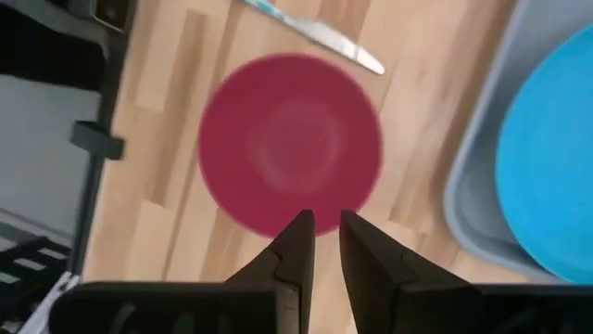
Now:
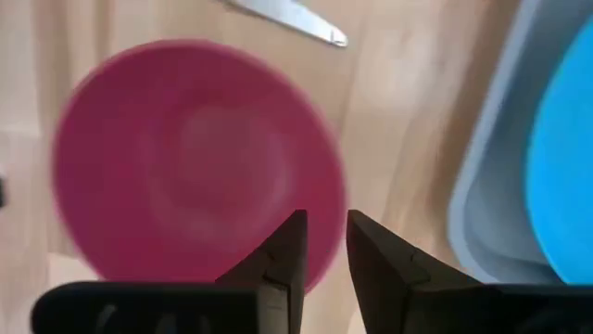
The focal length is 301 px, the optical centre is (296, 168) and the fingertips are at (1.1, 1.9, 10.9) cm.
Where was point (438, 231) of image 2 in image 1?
[436, 213]
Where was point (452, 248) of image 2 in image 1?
[447, 225]
